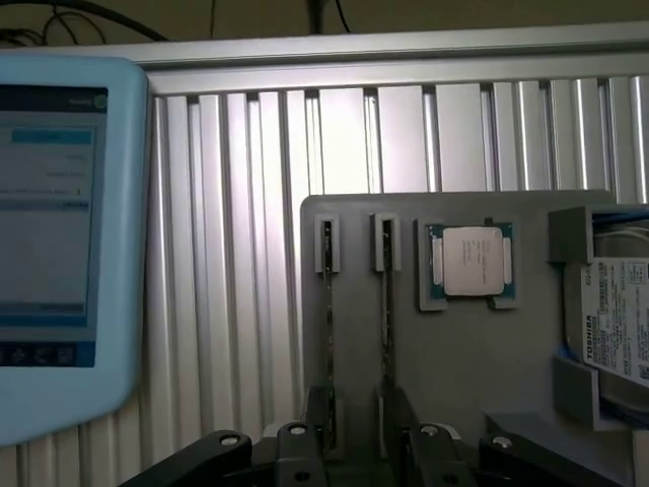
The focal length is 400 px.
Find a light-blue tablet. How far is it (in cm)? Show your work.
Location: (73, 112)
Edges: (74, 57), (74, 423)
Apparent size = 423 - 57 = 366 px
Real size ~ 21.3 cm
Depth = focal length * real size / apparent size = 400 * 21.3 / 366 = 23.3 cm
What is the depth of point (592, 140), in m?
0.270
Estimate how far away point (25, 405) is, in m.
0.222
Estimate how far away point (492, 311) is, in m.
0.258
